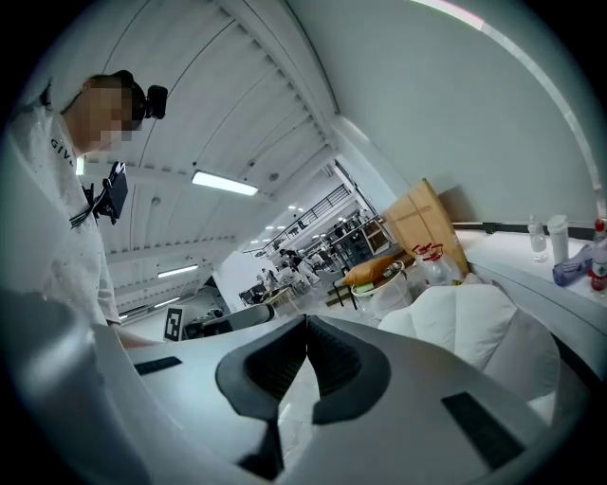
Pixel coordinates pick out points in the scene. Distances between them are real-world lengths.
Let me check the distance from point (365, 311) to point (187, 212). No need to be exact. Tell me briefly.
The estimated distance from point (187, 212) to point (365, 311) is 3.6 metres.
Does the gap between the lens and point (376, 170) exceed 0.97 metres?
Yes
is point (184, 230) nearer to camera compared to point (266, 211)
Yes
